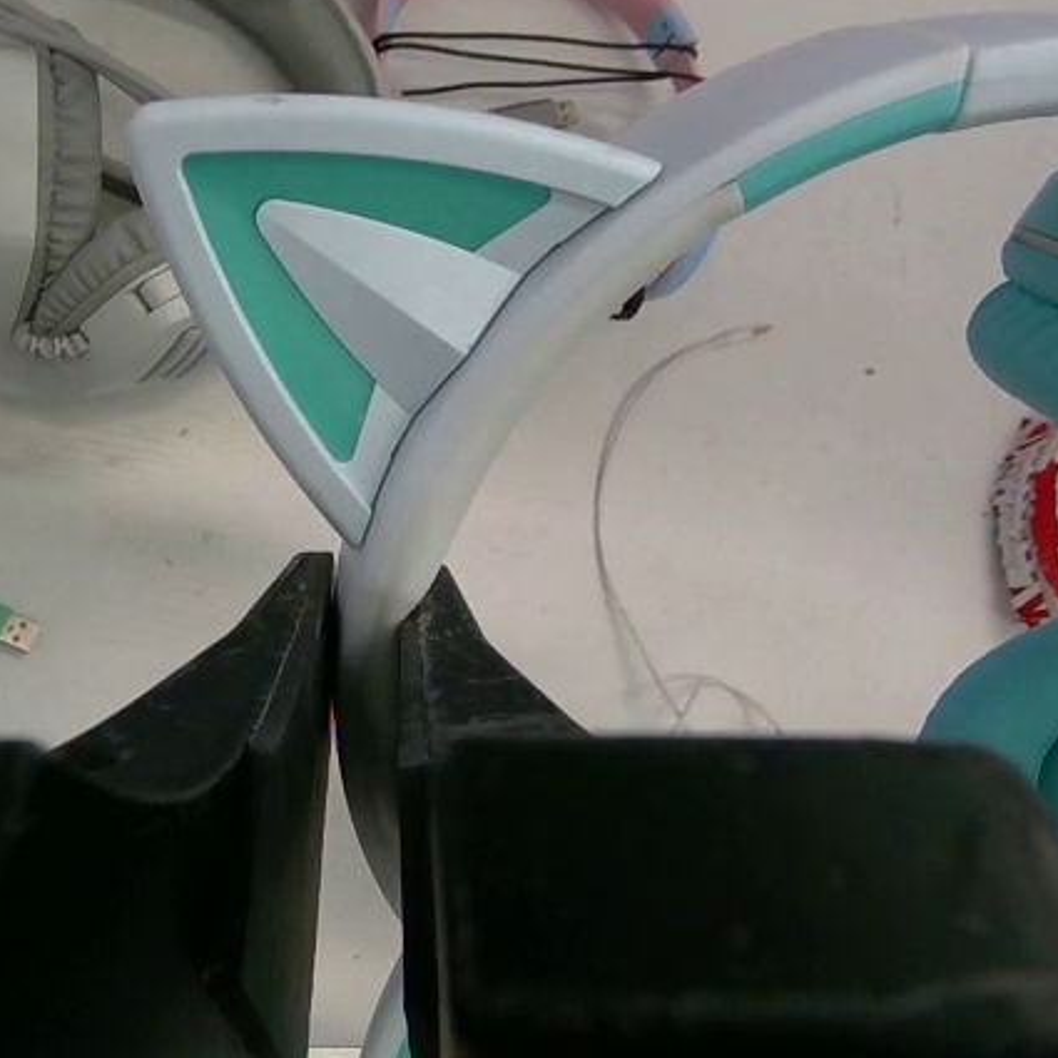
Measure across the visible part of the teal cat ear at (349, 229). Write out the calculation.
True span ≈ 4.0 cm
Edges: (186, 99), (480, 334)
Apparent span = √((480 − 186)² + (334 − 99)²) = 376 px
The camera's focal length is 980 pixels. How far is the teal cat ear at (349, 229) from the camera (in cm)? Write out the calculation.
Distance = focal length × true span / apparent span = 980 × 4.0 / 376 = 10.4 cm
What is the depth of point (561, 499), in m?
0.477
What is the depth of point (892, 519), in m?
0.555
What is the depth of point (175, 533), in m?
0.409
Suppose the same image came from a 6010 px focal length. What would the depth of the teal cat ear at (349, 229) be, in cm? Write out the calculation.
Distance = focal length × true span / apparent span = 6010 × 4.0 / 376 = 63.9 cm
